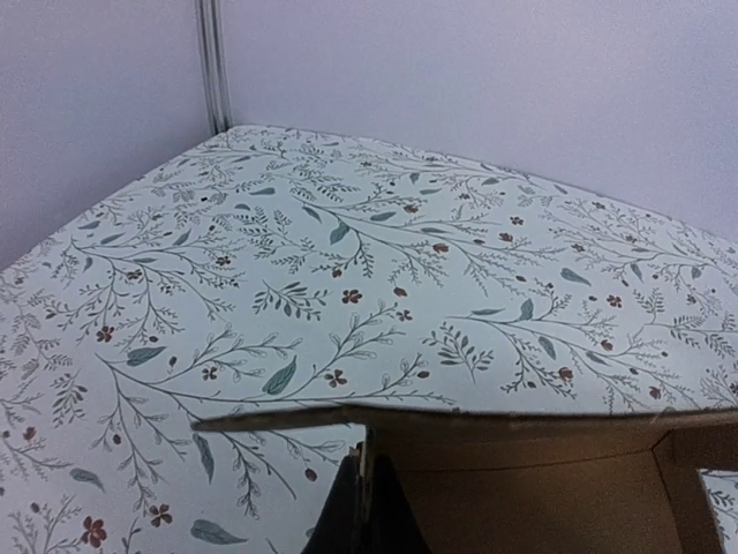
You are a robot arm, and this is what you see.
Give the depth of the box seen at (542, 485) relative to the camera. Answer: 18.4 centimetres.
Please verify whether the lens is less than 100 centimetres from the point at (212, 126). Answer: Yes.
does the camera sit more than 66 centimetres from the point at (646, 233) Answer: No.
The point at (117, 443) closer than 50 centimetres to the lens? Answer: Yes.
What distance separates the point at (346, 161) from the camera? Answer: 51.9 centimetres.
